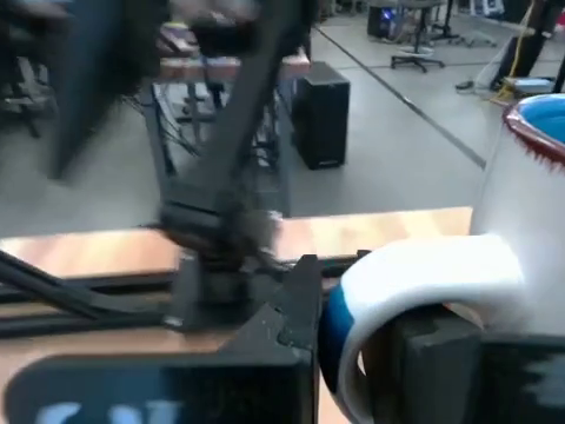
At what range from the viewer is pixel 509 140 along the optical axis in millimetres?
71

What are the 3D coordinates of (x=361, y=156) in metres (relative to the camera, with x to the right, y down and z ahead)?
(0.598, -0.418, 2.855)

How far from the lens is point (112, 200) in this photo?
2.495m

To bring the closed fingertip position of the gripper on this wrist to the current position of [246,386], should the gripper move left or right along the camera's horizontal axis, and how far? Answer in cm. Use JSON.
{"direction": "left", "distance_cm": 1.6}

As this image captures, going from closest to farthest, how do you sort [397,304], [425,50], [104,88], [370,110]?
[397,304] < [104,88] < [370,110] < [425,50]

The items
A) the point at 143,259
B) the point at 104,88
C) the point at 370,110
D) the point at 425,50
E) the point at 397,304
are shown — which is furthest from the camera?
the point at 425,50

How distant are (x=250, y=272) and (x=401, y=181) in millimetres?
2243

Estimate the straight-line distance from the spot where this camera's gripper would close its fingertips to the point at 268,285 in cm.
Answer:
34.8

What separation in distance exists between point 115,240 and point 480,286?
587 mm

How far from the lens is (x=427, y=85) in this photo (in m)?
4.399

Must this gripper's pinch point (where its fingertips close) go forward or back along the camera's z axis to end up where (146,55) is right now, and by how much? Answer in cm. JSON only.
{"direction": "forward", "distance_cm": 5.2}

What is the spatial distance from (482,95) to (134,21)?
463.3 centimetres

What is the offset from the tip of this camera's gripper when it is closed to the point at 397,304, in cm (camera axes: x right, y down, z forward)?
(0.9, -0.1, -3.7)

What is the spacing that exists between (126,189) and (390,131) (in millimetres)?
2142

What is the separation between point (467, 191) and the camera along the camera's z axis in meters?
2.363

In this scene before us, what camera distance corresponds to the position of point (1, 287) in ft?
1.565

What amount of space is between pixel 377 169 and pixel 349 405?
105.88 inches

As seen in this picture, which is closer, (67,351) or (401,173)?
(67,351)

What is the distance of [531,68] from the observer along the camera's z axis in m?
4.073

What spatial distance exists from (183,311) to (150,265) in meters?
0.133

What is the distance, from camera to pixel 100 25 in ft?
0.443

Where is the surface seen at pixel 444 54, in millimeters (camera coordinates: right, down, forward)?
(2292, -2219, 5327)

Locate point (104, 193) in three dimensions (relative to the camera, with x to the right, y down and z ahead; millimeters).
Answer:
(-1187, -121, 2573)

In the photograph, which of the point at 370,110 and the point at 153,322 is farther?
the point at 370,110

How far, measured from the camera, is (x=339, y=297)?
2.95 inches

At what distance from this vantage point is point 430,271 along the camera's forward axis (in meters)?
0.068

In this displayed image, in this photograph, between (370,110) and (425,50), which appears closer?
(370,110)
